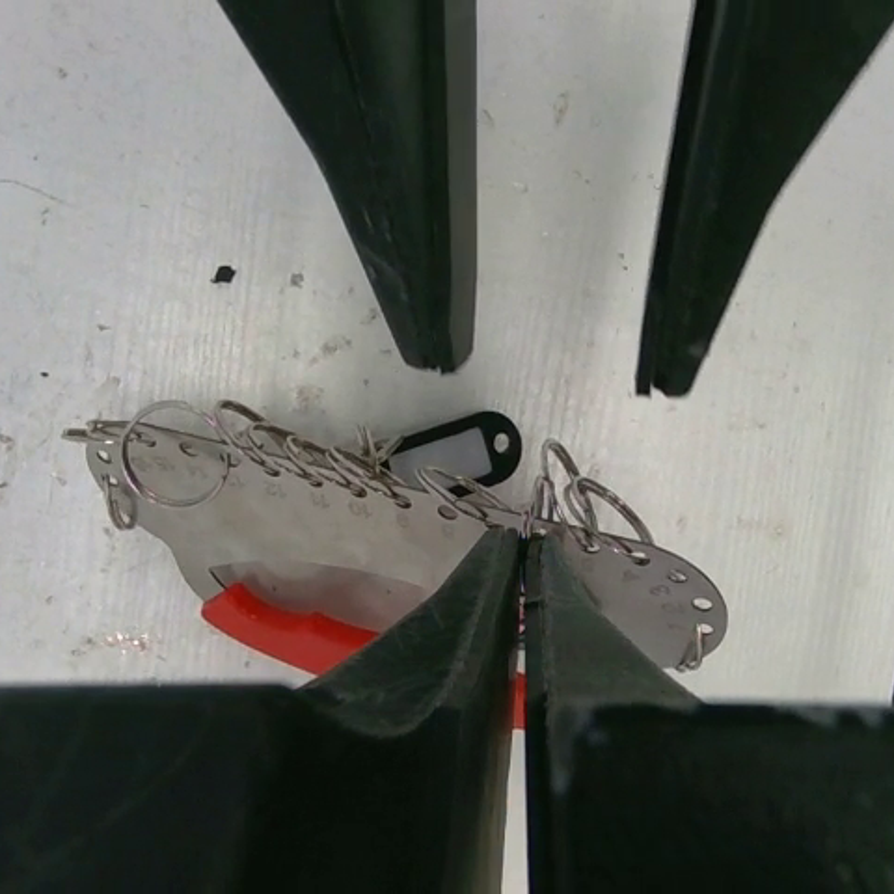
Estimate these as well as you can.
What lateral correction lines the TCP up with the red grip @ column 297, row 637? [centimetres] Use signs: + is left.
6.0
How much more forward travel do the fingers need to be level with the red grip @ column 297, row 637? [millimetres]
12
